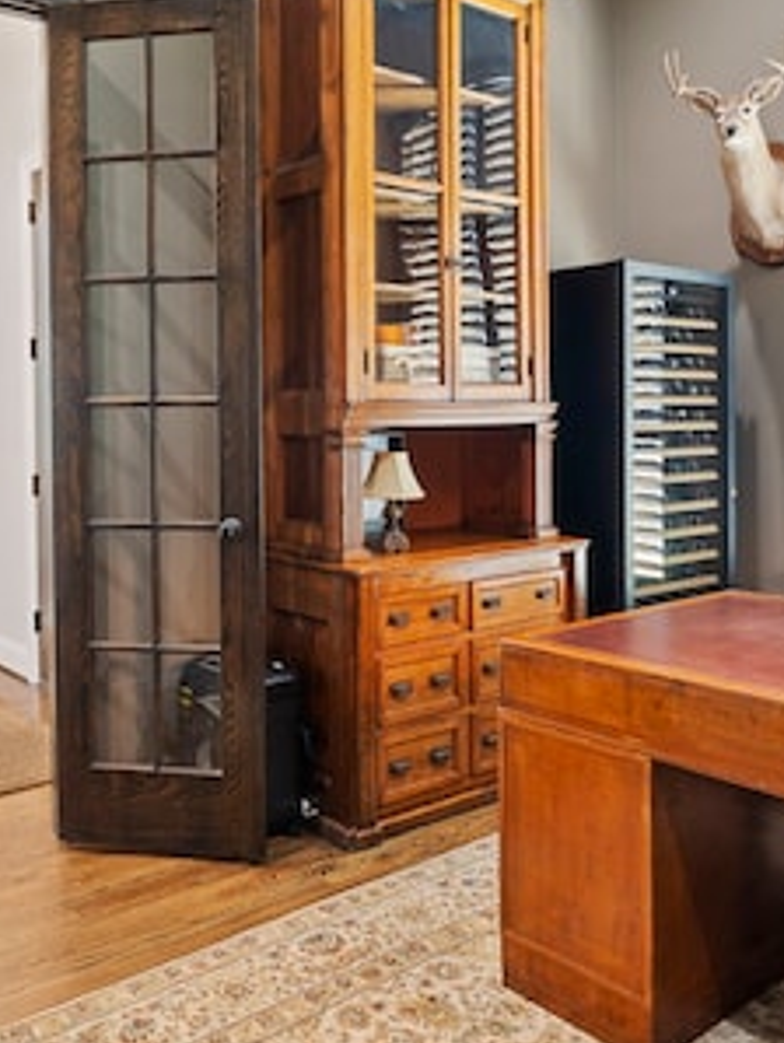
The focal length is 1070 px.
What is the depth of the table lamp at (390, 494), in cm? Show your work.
Endpoints: (384, 441), (409, 546)
Physical size ≈ 32.9 cm
Apparent size = √((409 − 384)² + (546 − 441)²) = 108 px
Distance from the camera = focal length × physical size / apparent size = 1070 × 32.9 / 108 = 326.0 cm
